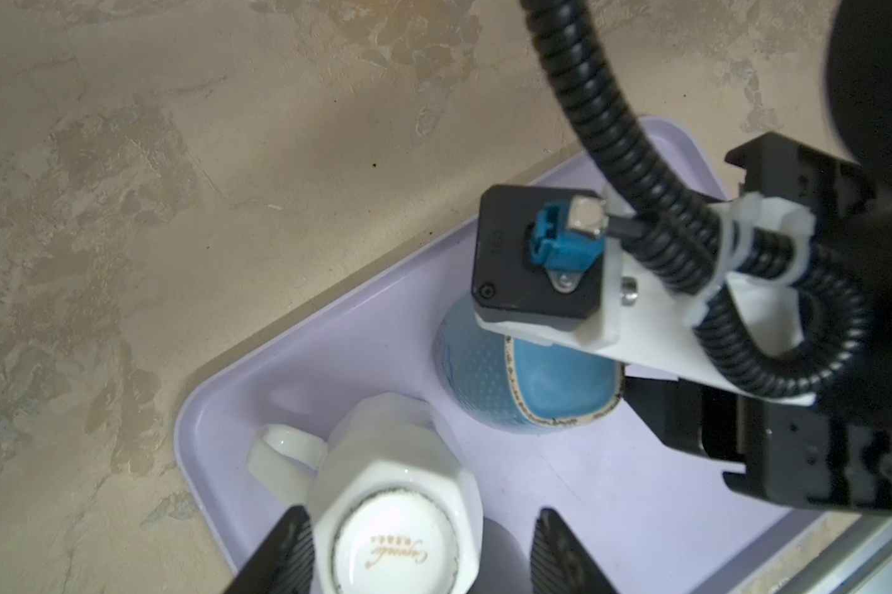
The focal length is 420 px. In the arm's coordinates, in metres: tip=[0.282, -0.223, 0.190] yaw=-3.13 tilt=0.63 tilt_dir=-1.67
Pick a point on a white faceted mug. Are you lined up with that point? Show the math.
White faceted mug: pixel (395, 554)
Where the gripper would land if lowered straight down: (417, 470)
Error right in the image ≈ -0.008 m
Error up in the image ≈ -0.027 m
Image right, in the arm's axes = (cos(yaw), sin(yaw)) = (cos(-3.13), sin(-3.13)) = (-1.000, -0.012)
Image up, in the arm's axes = (-sin(yaw), cos(yaw)) = (0.012, -1.000)
Move = error right × image right + error up × image up = -0.008 × (-1.000, -0.012) + (-0.027) × (0.012, -1.000) = (0.008, 0.027) m
Target = tip + move = (0.282, -0.223) + (0.008, 0.027) = (0.290, -0.196) m
Length of the move = √(0.008² + 0.027²) = 0.028 m
Lined up (within 0.02 m)? 0.028 ≥ 0.02, so no
